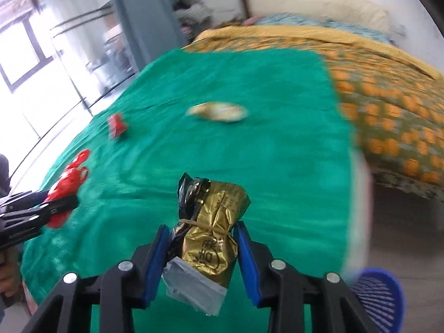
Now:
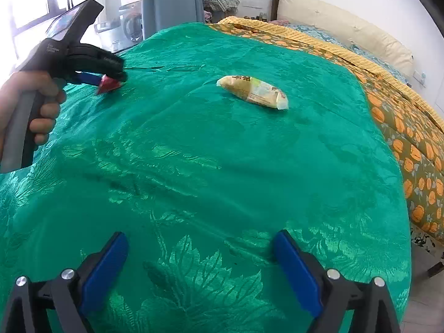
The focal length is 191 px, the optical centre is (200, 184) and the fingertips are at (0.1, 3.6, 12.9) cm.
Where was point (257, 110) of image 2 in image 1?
[222, 125]
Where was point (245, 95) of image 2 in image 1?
[212, 117]
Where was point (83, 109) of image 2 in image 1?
[103, 151]
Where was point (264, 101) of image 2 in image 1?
[222, 119]
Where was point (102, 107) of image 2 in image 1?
[117, 149]
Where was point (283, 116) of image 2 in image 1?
[242, 124]
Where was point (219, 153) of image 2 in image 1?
[198, 164]
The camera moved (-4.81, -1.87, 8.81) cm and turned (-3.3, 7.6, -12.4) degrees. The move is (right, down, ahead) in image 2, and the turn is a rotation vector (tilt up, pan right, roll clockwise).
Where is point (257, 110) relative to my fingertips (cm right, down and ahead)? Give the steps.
Same point in image 1: (222, 125)
Lens distortion: small
Corrected for the turn = (222, 125) rotated by (3.3, -7.6, 12.4) degrees = (210, 117)
Disparity in x = 210 - 257 = -47 px
Pixels from centre = 210 - 200 = 10 px
Depth = (focal length · move right - pixels from centre · move ahead) / disparity = (191 · (-4.81) - 10 · 8.81) / (-47) = (-918.71 - 88.1) / (-47) = -1006.81 / (-47) = 21.4 cm
Right of the camera ≈ 7.1 cm
Down from the camera ≈ -9.2 cm
From the fingertips = (right, down, depth) - fingertips = (7.1, -9.2, 21.4) - (0.1, 3.6, 12.9) = (7.0, -12.8, 8.5) cm
Between the fingers? no
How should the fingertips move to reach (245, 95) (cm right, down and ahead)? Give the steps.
Same point in image 1: (212, 117)
Lens distortion: large, but it mostly cancels out here
Corrected for the turn = (212, 117) rotated by (3.3, -7.6, 12.4) degrees = (202, 106)
Disparity in x = 202 - 245 = -43 px
Pixels from centre = 202 - 200 = 2 px
Depth = (focal length · move right - pixels from centre · move ahead) / disparity = (191 · (-4.81) - 2 · 8.81) / (-43) = (-918.71 - 17.62) / (-43) = -936.33 / (-43) = 21.8 cm
Right of the camera ≈ 5.7 cm
Down from the camera ≈ -11.2 cm
From the fingertips = (right, down, depth) - fingertips = (5.7, -11.2, 21.8) - (0.1, 3.6, 12.9) = (5.6, -14.8, 8.9) cm
Between the fingers? no
